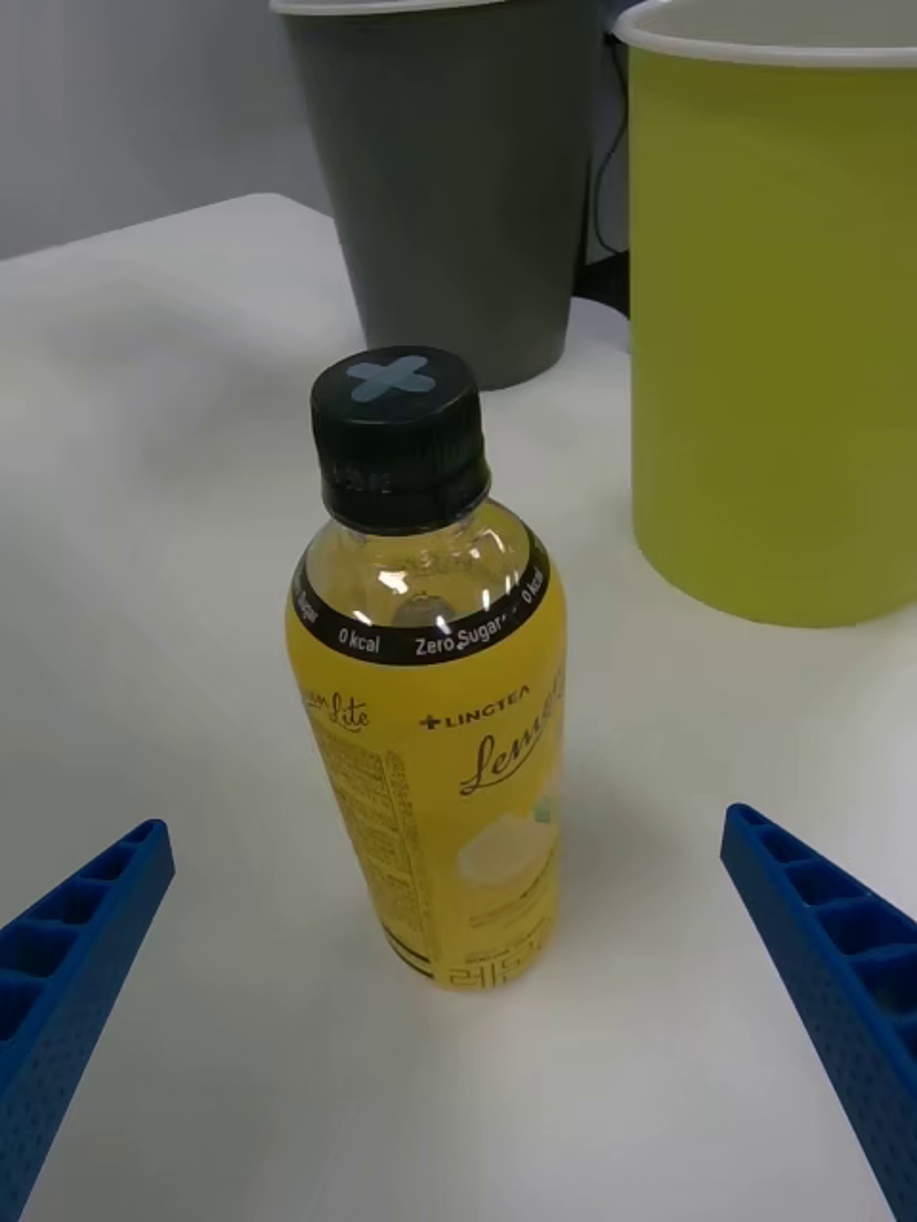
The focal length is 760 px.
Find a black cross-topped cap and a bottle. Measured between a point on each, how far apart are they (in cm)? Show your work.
Black cross-topped cap: pixel (383, 440), depth ≈ 12.3 cm
Bottle: pixel (428, 652), depth ≈ 14.2 cm
Offset across the image ≈ 3.6 cm
Depth offset = 14.2 − 12.3 = 1.9 cm
Distance = √(offset across the image² + depth offset²) = √(3.6² + 1.9²) = 4.1 cm
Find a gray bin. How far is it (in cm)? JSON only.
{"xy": [457, 176], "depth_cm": 43.7}
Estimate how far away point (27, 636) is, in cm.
39.5
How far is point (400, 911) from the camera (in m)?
0.218
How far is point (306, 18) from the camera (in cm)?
40.3
